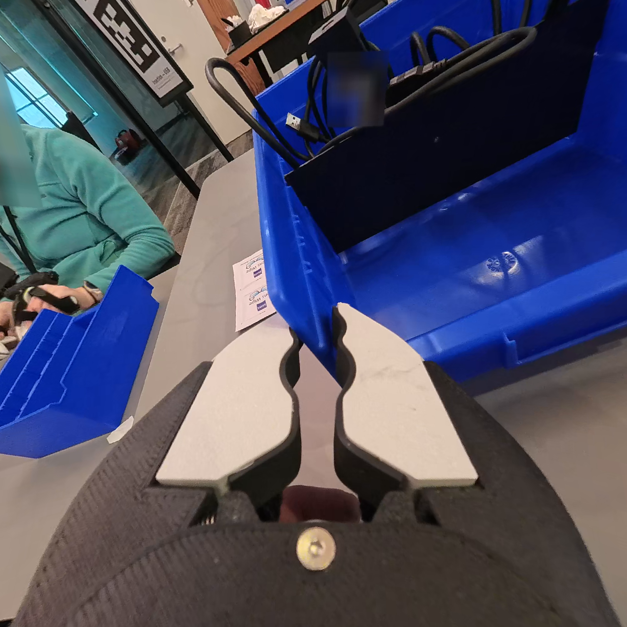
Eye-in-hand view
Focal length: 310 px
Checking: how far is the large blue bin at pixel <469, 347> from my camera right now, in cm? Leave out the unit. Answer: 11.4
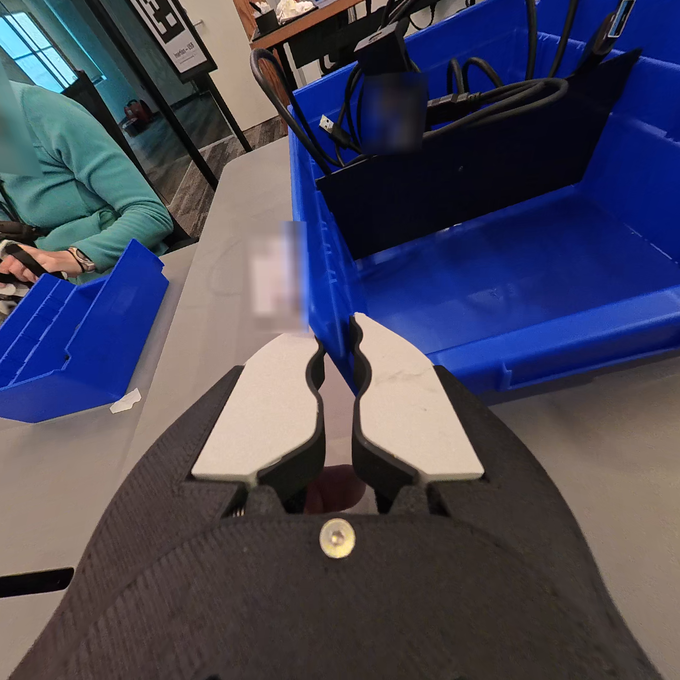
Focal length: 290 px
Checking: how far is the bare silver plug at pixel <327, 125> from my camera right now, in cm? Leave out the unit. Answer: 24.3
